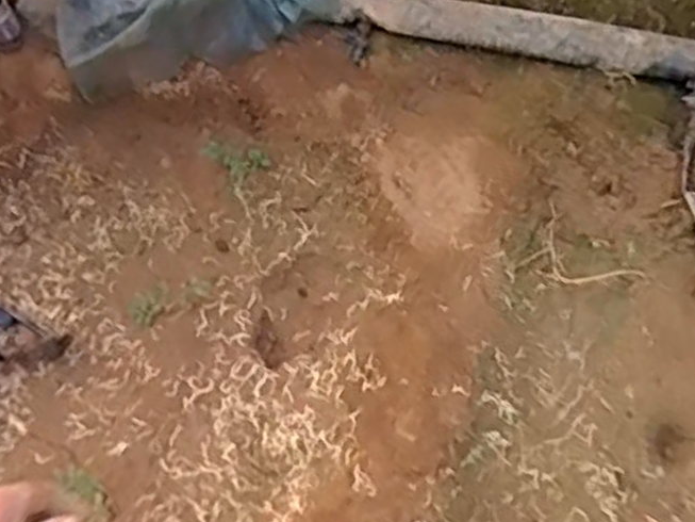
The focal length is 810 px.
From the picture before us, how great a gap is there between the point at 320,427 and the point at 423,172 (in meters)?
0.57

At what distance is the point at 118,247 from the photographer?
1.71 meters

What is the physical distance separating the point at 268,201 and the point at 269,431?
0.49 m

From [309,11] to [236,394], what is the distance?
2.747 ft

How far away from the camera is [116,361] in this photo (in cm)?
160.5

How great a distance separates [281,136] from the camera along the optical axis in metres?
1.78

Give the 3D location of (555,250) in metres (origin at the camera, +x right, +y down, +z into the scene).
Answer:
(0.413, -0.021, 1.624)

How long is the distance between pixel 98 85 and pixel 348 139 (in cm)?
58.6

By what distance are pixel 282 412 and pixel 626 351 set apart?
2.188ft

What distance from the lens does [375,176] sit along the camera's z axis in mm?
1718

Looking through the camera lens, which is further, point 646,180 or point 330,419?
point 646,180

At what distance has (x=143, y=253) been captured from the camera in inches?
67.03

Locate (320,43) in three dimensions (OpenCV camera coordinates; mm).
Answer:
(-61, -490, 1801)

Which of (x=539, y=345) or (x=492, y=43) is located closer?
(x=539, y=345)

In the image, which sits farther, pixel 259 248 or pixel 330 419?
pixel 259 248

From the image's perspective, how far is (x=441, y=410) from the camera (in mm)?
1456

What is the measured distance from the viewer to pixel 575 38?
1710 millimetres

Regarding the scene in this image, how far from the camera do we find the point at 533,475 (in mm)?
1482

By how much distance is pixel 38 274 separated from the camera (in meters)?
1.71

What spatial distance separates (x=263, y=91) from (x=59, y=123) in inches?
18.76

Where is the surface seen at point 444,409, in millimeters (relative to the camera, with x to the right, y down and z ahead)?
(172, 265, 1458)
